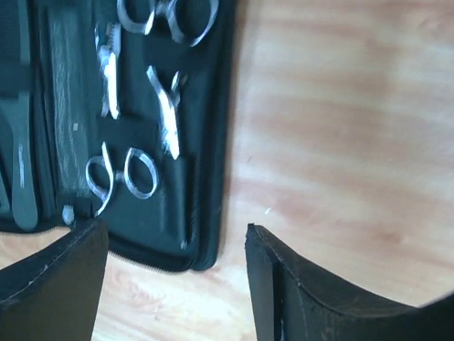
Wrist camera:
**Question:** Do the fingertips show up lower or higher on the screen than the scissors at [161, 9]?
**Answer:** In the image, the fingertips appear lower than the scissors at [161, 9].

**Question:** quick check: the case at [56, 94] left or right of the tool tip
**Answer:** Left, that's it.

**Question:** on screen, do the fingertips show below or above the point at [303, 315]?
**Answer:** The fingertips appear above the point at [303, 315] in the photo.

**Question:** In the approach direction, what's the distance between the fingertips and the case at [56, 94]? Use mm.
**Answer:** Around 114 mm forward.

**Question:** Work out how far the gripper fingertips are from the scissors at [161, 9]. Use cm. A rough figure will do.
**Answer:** About 11 cm from the scissors at [161, 9].

